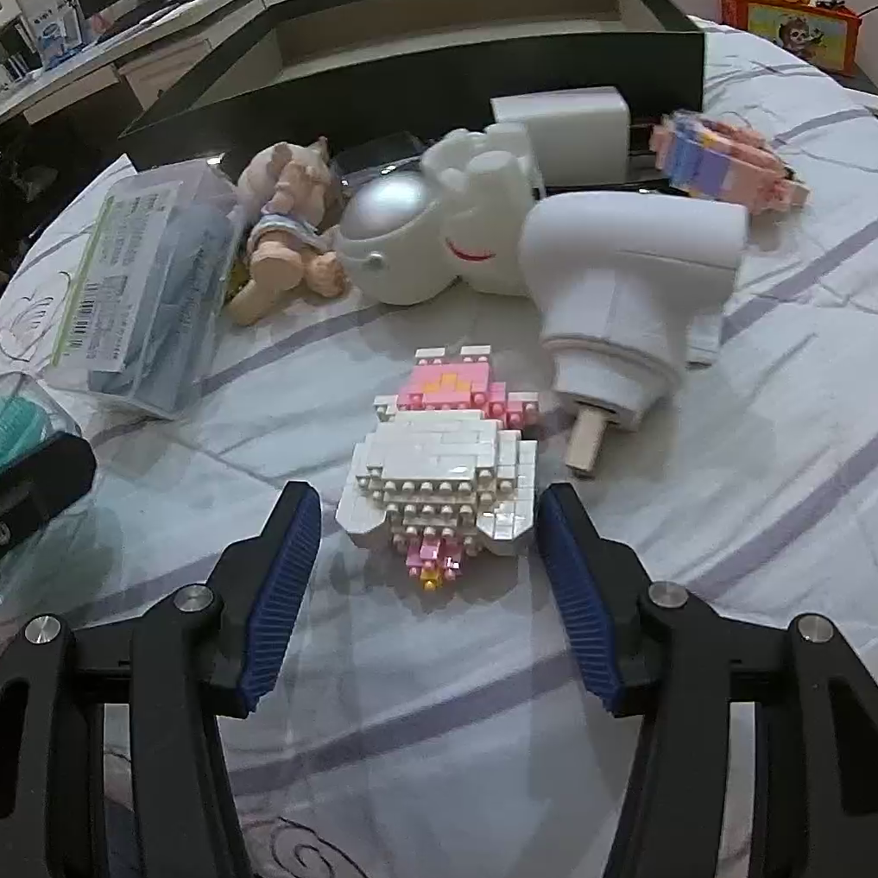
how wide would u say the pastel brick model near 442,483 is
roughly 38 mm
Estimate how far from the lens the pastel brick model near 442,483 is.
roughly 105 mm
